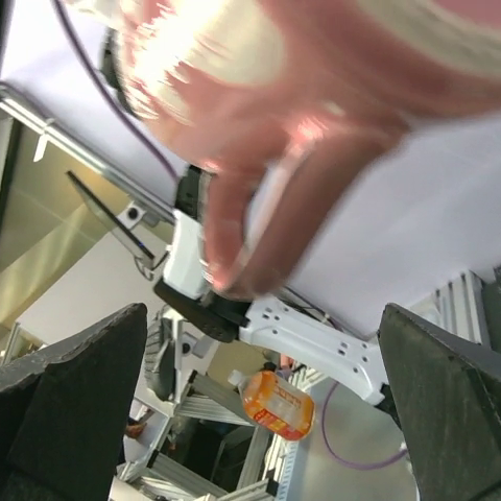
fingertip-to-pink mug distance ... 9.8 cm
